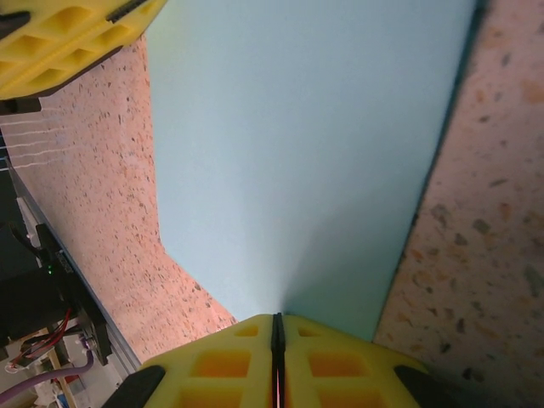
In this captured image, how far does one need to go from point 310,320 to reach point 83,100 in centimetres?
15.8

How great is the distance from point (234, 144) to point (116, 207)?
0.387 feet

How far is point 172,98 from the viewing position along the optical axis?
10.3cm

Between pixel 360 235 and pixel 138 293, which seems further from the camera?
pixel 138 293

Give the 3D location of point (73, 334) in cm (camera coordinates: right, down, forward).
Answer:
(-23.6, 15.0, 39.0)

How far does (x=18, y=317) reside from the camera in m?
0.317

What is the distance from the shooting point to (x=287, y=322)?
82 millimetres

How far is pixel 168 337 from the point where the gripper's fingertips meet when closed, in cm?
10.8

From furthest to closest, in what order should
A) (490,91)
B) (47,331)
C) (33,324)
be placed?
(47,331) → (33,324) → (490,91)

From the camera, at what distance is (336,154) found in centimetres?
6.5

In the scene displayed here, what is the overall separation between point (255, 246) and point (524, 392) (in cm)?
6.4

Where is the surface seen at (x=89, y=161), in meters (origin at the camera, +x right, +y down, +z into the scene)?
(-0.106, -0.026, 0.190)

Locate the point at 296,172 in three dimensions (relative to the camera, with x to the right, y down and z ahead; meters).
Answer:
(0.005, -0.008, 0.074)

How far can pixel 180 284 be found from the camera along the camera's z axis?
14.3cm

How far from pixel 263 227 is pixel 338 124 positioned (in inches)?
1.43

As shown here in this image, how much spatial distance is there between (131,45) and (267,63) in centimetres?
6.8

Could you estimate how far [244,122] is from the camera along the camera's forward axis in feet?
0.268

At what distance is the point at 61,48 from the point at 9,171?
59.3 centimetres

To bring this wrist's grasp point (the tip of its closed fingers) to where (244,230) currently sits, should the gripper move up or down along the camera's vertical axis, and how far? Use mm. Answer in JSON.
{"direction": "up", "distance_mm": 28}

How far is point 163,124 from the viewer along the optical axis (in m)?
0.112

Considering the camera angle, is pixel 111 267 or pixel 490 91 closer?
pixel 490 91

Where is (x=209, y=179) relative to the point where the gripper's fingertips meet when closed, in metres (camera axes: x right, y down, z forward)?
(-0.021, -0.043, 0.008)

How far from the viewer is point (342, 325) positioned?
77 millimetres

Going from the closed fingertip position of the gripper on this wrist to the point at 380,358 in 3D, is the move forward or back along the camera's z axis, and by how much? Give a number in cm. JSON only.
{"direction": "back", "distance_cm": 2.8}

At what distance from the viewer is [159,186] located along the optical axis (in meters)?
0.129

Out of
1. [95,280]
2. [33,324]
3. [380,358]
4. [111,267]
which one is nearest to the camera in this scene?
[380,358]

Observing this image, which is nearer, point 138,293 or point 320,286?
point 320,286
